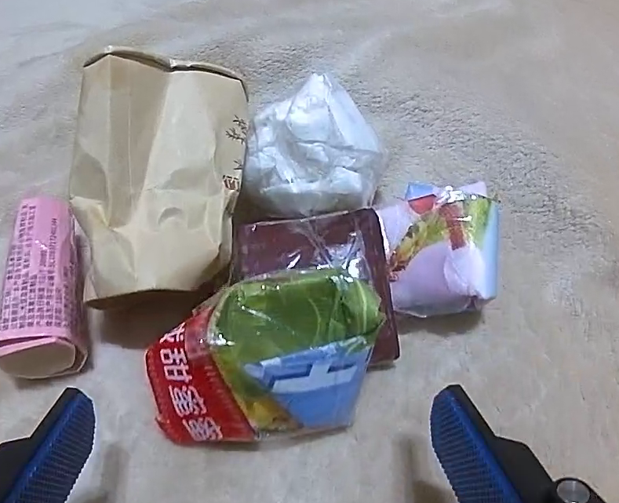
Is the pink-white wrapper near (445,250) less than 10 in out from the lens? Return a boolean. true
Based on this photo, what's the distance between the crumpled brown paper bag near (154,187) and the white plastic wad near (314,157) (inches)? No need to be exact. roughly 2 in
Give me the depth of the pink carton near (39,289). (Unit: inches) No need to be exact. 6 in, roughly.
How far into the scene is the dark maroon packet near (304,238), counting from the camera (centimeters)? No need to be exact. I'd estimate 16 cm.
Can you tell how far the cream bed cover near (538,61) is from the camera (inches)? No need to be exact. It's roughly 10 in from the lens.
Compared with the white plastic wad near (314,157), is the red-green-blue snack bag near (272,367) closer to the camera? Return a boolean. true
